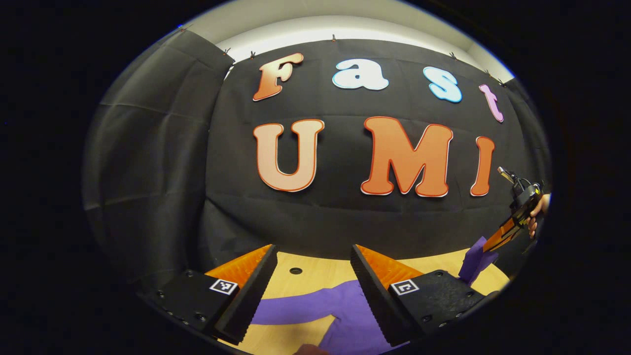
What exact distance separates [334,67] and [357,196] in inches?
28.32

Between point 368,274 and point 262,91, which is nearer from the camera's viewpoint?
point 368,274

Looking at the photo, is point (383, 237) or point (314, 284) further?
point (383, 237)

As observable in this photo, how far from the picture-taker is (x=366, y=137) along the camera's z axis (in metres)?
0.58

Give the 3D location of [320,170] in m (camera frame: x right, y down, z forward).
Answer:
(0.019, -0.044, 0.645)

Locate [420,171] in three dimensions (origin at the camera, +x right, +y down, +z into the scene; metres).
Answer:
(0.413, -0.038, 0.528)

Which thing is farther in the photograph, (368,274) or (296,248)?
(296,248)

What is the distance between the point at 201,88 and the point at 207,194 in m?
0.75

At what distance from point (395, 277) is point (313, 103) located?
72.7 cm

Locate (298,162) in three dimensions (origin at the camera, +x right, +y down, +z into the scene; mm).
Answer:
(-73, -87, 670)

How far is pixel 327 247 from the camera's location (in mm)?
705

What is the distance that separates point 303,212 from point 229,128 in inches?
26.00

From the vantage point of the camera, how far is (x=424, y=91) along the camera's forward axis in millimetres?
477

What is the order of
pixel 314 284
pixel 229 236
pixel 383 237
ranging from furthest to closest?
1. pixel 229 236
2. pixel 383 237
3. pixel 314 284

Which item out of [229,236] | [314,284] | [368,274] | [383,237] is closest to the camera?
[368,274]

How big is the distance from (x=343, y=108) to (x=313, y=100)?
150 mm

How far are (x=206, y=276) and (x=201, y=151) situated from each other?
36.04 inches

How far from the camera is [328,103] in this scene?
0.61 meters

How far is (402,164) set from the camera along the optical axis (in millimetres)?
543

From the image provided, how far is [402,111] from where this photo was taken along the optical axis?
0.52m

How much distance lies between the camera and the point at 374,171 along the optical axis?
57.7 centimetres

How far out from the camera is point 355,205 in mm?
629

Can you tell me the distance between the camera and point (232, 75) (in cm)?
74.2
